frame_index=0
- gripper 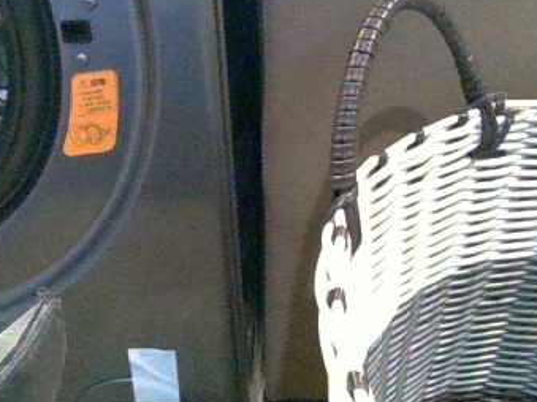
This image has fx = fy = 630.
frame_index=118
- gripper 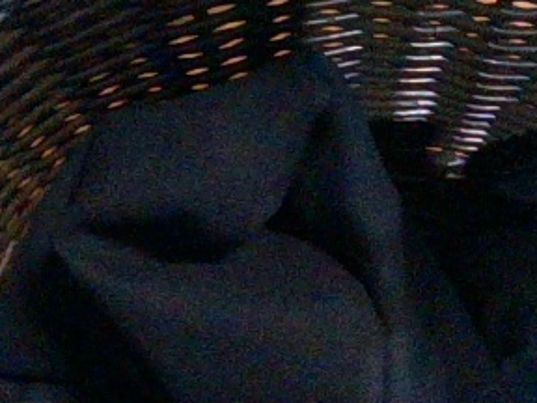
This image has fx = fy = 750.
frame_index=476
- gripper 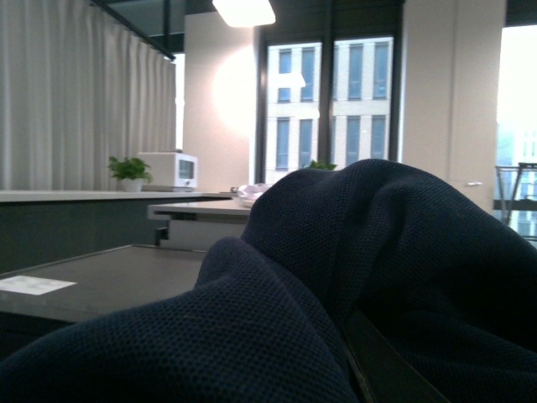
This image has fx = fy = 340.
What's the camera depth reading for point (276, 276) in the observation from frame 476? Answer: about 7.2 cm
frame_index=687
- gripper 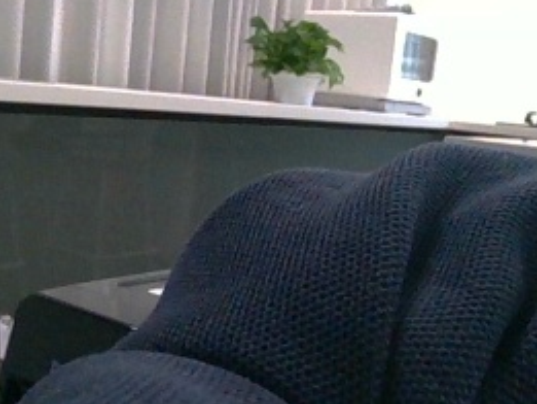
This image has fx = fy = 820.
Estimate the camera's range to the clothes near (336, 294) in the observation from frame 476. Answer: about 7.7 cm
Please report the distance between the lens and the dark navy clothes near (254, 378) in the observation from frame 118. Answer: about 17.9 cm
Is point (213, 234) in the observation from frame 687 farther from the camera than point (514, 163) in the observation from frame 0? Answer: no
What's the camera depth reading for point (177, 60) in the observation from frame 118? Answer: about 24.8 cm
